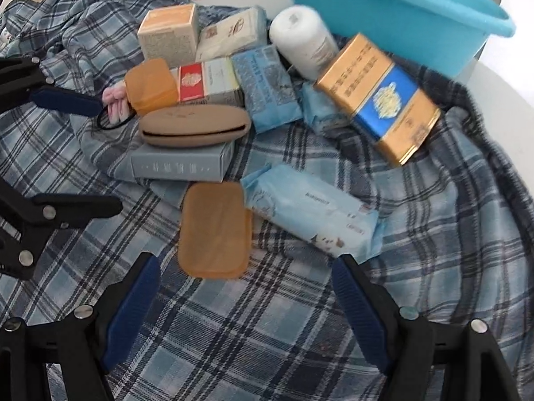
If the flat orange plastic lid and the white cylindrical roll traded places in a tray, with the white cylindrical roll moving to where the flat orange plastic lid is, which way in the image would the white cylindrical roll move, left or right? Left
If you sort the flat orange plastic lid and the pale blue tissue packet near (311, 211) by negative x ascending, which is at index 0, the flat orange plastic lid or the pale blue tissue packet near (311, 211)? The pale blue tissue packet
